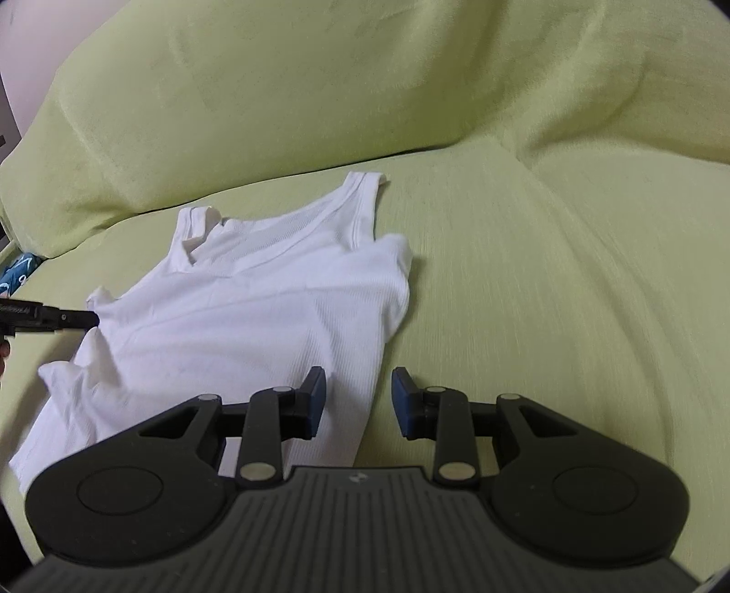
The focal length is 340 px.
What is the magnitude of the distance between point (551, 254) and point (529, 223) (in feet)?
0.151

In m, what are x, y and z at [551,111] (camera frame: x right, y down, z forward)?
(0.247, -0.231, 0.336)

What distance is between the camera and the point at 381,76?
37.7 centimetres

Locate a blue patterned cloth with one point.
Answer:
(18,269)

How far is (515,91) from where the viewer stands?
36.0 cm

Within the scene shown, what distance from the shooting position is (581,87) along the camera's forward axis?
0.296m

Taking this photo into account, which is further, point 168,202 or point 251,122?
point 168,202

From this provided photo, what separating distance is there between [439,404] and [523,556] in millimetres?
56

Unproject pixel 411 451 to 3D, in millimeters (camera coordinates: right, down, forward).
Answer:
(23, 68, 135)

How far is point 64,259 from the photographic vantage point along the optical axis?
66.0 cm

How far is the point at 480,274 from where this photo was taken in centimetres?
22.4

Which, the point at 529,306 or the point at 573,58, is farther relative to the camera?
the point at 573,58

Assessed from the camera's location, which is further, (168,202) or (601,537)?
(168,202)

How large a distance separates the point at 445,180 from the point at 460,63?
17.5cm

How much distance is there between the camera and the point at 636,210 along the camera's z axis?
22.6 centimetres

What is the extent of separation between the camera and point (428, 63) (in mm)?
355

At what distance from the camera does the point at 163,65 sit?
0.393 meters

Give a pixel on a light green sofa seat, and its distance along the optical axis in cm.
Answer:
[548, 319], 17.8 cm

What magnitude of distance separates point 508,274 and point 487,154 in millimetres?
244
